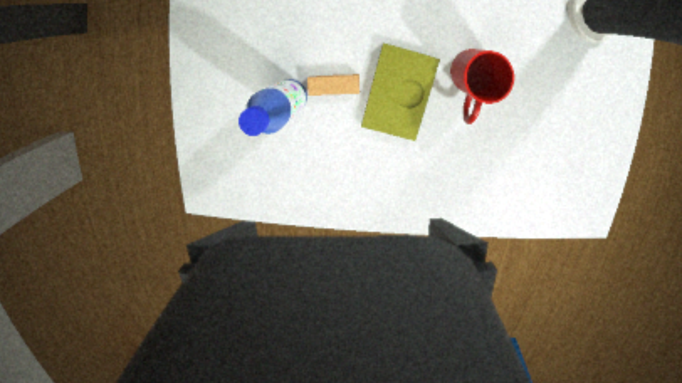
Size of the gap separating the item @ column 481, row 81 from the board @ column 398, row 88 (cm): 2 centimetres
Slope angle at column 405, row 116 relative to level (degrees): 2°
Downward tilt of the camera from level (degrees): 64°
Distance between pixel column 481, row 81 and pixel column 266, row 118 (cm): 31 centimetres
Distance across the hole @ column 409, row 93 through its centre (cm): 4 centimetres
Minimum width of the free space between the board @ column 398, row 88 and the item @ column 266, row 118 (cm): 9 centimetres
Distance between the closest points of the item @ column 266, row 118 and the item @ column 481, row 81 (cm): 21 centimetres
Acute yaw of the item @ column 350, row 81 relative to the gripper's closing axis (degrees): 1°
